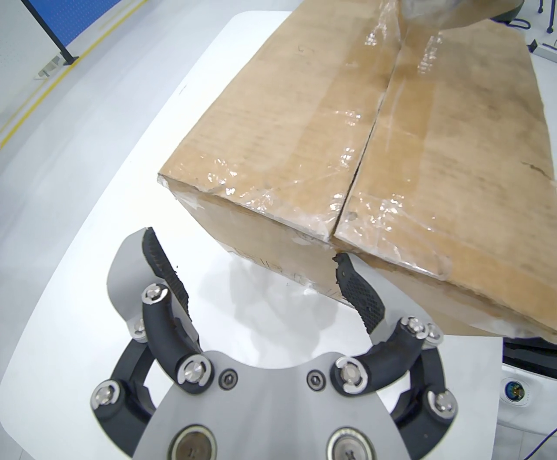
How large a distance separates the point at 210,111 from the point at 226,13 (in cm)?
278.4

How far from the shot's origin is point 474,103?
0.141 meters

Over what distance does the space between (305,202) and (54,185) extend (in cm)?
188.5

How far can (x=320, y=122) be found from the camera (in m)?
0.138

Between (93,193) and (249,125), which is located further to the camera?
(93,193)

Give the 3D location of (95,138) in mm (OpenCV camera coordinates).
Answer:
(-1247, -685, 1411)

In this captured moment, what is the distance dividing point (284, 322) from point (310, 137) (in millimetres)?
198

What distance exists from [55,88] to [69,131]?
0.850 metres

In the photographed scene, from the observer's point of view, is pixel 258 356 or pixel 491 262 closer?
pixel 491 262

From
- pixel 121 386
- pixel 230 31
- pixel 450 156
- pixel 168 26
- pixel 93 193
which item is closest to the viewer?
pixel 121 386

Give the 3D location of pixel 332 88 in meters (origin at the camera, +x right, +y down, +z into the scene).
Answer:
(0.046, -0.108, 0.150)

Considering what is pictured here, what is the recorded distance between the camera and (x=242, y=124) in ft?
0.465

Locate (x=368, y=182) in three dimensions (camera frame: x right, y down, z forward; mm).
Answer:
(59, -31, 123)

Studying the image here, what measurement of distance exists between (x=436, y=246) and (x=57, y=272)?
46.0cm

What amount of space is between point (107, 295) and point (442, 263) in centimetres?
36.4

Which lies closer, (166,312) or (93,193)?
(166,312)

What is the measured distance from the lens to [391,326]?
3.15 inches

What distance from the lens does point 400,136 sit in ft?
0.434

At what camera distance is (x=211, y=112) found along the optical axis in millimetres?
150

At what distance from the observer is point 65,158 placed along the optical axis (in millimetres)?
1373

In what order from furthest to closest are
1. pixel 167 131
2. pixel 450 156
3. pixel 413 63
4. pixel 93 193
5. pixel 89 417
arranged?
pixel 93 193 → pixel 167 131 → pixel 89 417 → pixel 413 63 → pixel 450 156

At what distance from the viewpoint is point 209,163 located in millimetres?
131

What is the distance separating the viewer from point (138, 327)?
79 millimetres
